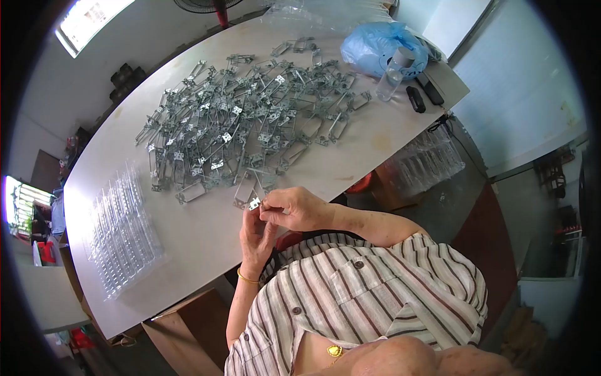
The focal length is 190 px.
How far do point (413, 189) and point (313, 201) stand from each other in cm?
58.0

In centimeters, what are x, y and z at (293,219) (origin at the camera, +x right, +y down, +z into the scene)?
(-1.4, 4.6, 34.2)

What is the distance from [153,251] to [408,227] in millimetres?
639

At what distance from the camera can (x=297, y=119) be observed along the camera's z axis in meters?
0.504

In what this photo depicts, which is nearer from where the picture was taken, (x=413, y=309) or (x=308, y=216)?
(x=413, y=309)

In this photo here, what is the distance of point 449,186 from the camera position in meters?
1.222

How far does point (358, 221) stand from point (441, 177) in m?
0.628

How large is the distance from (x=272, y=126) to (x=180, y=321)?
2.936 feet

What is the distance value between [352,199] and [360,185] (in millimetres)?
477

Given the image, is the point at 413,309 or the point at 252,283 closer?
the point at 413,309

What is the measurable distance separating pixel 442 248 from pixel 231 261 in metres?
0.457

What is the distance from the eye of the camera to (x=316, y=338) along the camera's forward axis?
191 mm

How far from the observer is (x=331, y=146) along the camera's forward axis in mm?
490

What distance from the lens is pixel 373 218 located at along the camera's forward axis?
1.216 ft

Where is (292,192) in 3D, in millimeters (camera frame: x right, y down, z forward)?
(-17, 0, 342)

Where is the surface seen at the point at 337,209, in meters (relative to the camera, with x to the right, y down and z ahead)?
(0.068, 0.032, 0.366)

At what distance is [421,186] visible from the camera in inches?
27.78

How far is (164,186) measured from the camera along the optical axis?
0.445 meters

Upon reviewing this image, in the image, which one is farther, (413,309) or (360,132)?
(360,132)

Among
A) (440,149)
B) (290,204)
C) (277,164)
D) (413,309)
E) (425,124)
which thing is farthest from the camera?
(440,149)

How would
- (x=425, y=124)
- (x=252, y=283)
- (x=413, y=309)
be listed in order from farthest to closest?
(x=425, y=124) → (x=252, y=283) → (x=413, y=309)

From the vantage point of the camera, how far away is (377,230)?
36.6 centimetres

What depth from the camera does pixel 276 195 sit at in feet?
1.124
